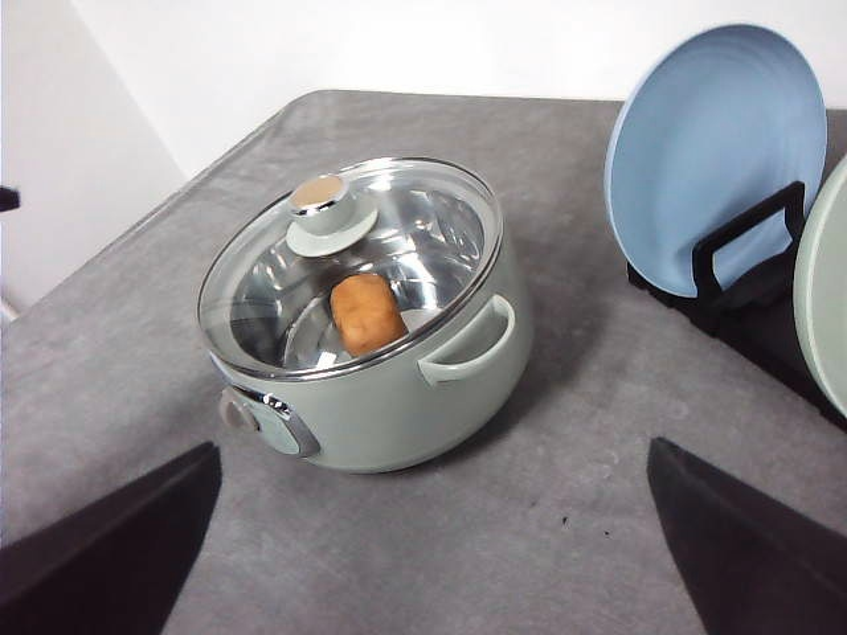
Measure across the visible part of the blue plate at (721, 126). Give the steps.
True span ≈ 19.2 cm
Edges: (613, 226), (814, 75)
Apparent span = √((814 - 613)² + (226 - 75)²) = 251 px
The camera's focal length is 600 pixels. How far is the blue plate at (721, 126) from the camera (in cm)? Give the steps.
Distance = focal length · true span / apparent span = 600 · 19.2 / 251 = 45.9 cm
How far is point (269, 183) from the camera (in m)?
0.865
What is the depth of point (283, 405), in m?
0.397
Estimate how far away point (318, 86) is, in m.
1.070
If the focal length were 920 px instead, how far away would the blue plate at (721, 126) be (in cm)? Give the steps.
Distance = focal length · true span / apparent span = 920 · 19.2 / 251 = 70.4 cm
